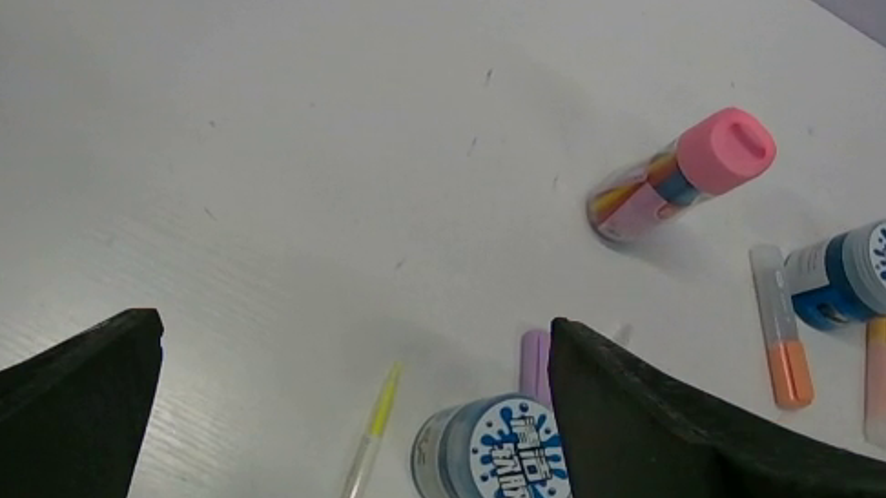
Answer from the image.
Is the pale orange marker seen at column 790, row 376 further left than the gripper is? Write 1 for yes and 0 for no.
Answer: 0
Project the fingertip-to-yellow pen seen at column 369, row 449 vector onto the approach axis: how long is it?
Answer: The approach-axis offset between the TCP and the yellow pen seen at column 369, row 449 is 3.3 inches.
Determine the axial distance between the fingertips and the pale orange marker seen at column 790, row 376.
Answer: Along the gripper's pointing direction, the pale orange marker seen at column 790, row 376 lies ahead of the fingertips by 6.4 inches.
